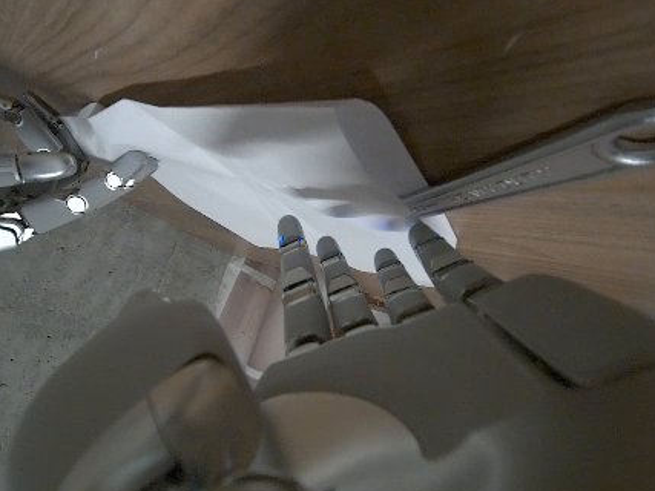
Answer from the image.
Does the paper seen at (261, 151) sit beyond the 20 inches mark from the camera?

no

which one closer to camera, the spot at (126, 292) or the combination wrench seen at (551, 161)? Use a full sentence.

Of the spot at (126, 292) and the combination wrench seen at (551, 161), the one in front from the camera's view is the combination wrench seen at (551, 161).

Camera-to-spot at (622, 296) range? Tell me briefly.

The depth of the spot at (622, 296) is 9.5 inches.

